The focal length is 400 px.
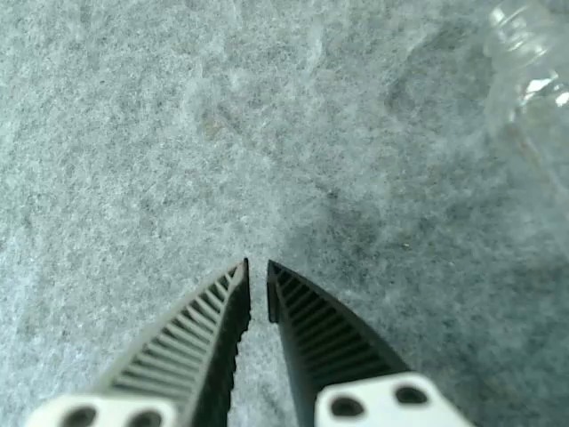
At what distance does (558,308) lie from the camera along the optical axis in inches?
4.44

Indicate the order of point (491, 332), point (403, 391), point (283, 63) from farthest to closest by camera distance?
point (283, 63) > point (491, 332) > point (403, 391)

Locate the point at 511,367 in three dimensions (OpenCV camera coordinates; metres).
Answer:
(0.065, 0.043, 0.114)

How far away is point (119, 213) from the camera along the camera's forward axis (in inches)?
6.33

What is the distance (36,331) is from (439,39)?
188 millimetres

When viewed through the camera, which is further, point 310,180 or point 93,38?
point 93,38

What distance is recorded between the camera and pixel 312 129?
14.2cm

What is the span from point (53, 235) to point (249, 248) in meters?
0.09

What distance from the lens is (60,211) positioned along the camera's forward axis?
0.556 feet

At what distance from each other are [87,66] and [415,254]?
15.7cm

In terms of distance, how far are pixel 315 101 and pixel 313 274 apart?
0.06 metres

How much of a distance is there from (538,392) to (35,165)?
205 mm

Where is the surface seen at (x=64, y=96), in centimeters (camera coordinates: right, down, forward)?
(-9.7, -5.3, 17.8)

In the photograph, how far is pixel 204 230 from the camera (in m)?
0.15

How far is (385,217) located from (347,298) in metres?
0.03

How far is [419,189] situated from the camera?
0.13 meters

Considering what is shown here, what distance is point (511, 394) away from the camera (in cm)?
11.3

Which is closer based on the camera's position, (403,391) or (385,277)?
(403,391)

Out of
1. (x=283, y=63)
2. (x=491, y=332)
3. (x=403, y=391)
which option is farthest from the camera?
(x=283, y=63)

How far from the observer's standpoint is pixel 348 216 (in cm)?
13.4

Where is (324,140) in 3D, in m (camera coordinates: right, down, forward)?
(0.014, -0.027, 0.140)

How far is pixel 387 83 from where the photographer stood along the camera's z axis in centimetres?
13.6

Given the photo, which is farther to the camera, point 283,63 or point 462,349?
point 283,63
